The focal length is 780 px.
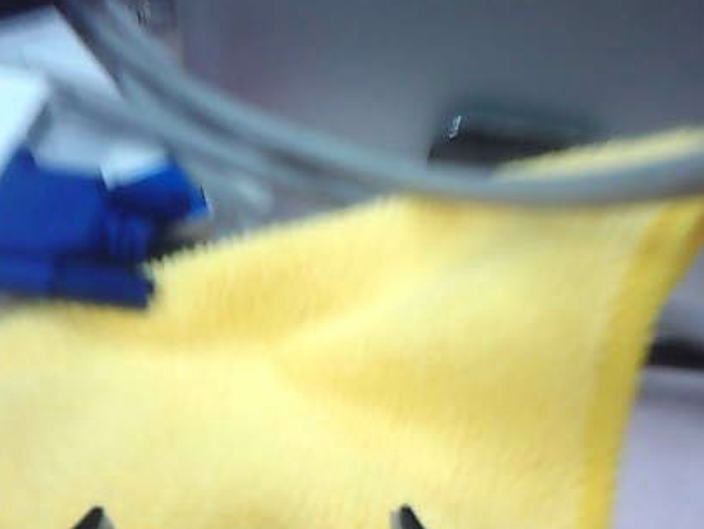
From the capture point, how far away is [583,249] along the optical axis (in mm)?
130

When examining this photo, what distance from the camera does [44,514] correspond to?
5.08 inches

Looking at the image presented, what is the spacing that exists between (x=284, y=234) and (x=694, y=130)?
0.357 feet

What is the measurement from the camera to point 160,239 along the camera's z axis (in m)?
0.16

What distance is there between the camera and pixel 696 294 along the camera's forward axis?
0.604 feet

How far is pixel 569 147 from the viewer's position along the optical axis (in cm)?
20.0

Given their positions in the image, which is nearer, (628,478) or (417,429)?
(417,429)

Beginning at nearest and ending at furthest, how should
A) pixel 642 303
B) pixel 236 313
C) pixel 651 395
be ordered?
pixel 642 303
pixel 236 313
pixel 651 395

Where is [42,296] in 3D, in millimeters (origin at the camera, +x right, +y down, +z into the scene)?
(-60, 6, 151)

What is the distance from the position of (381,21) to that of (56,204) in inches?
3.43

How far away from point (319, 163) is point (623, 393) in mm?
85

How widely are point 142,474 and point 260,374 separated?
1.04 inches

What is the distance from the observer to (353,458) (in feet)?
0.44

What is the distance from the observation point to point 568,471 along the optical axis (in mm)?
127

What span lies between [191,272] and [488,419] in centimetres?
6.1

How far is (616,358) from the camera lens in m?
0.13

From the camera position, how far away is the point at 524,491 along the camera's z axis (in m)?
0.13

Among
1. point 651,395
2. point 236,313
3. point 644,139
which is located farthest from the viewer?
point 644,139

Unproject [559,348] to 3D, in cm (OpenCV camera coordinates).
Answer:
(3.3, 1.3, 13.0)

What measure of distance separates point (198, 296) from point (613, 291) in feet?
0.24

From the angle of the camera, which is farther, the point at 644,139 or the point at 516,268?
the point at 644,139

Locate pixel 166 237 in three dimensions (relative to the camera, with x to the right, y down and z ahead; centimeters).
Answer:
(-3.9, -0.6, 16.2)
